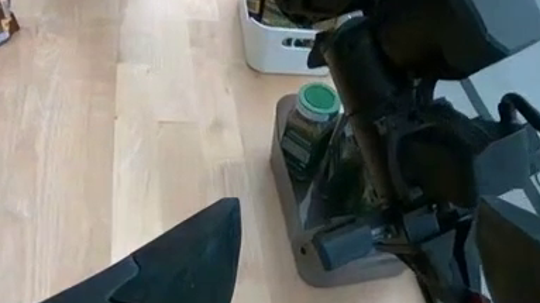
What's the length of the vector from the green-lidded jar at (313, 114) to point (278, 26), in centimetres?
20.8 cm

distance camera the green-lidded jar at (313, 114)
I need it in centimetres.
44.9 cm

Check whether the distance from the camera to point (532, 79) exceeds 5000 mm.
no

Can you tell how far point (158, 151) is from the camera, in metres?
0.518 m

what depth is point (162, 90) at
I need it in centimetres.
57.3 cm

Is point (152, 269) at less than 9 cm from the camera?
yes

